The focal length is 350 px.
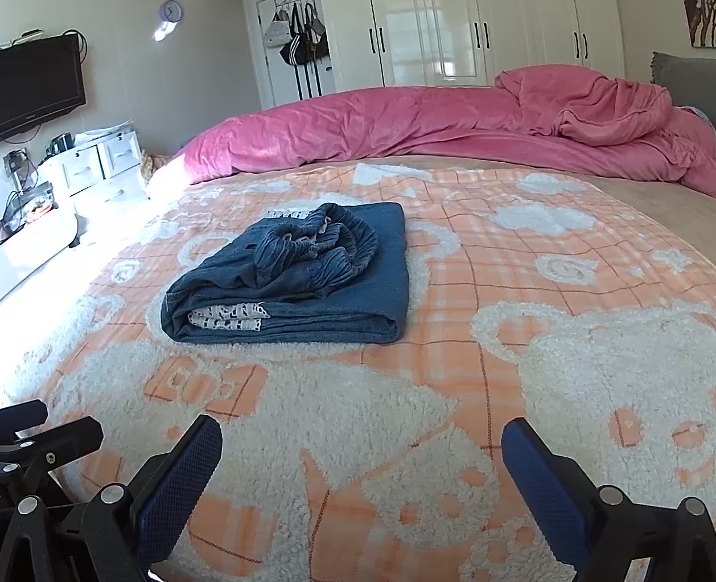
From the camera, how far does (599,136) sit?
1.994 feet

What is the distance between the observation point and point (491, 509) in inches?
4.95

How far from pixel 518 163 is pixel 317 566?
834 millimetres

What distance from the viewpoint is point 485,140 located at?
0.75 m

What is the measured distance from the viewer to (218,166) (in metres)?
0.95

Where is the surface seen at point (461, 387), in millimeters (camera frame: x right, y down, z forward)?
(59, 54, 186)

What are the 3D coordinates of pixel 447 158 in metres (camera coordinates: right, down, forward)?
(0.214, -0.323, 0.785)

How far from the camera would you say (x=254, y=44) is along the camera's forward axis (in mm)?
2822

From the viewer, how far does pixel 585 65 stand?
1.85m

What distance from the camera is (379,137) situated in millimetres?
862

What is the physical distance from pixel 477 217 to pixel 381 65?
8.397 feet

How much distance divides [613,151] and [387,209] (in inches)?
25.81

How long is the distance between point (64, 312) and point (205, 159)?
74.1cm

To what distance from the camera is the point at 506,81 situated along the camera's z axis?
871 millimetres

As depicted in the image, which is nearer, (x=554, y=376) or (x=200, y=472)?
(x=200, y=472)

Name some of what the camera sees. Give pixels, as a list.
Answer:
- wall television [21, 98]

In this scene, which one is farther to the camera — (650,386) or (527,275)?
(527,275)

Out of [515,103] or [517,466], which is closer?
[517,466]
